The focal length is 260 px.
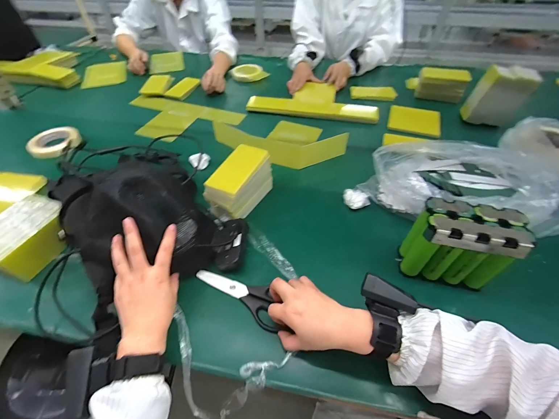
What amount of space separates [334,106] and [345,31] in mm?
438

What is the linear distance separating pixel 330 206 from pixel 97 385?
507mm

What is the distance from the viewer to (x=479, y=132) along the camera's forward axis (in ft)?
2.660

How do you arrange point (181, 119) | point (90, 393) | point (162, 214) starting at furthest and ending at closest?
1. point (181, 119)
2. point (162, 214)
3. point (90, 393)

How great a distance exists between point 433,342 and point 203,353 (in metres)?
0.335

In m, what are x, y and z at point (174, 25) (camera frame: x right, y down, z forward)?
(-0.495, -0.869, 1.249)

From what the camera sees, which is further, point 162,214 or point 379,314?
point 162,214

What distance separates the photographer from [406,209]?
0.551 meters

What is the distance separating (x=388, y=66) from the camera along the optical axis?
1002 millimetres

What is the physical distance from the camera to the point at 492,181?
63.2cm

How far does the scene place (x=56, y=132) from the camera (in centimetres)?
76.7

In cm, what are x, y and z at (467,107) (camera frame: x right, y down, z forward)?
(56.6, -30.7, 79.5)

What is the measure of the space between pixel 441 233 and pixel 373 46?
2.979ft

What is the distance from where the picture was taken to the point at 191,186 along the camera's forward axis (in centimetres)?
60.6

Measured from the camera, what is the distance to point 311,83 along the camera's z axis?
0.954 metres

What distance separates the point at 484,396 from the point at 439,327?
0.077 meters

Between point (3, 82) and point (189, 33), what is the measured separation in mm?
755

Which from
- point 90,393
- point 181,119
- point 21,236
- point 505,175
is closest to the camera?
point 90,393

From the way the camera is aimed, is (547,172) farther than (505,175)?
No

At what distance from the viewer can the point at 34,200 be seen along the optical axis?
0.530m

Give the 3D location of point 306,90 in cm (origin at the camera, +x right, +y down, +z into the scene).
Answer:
(9.7, -42.9, 95.0)

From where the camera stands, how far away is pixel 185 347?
15.48 inches

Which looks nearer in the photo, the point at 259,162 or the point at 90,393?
the point at 90,393
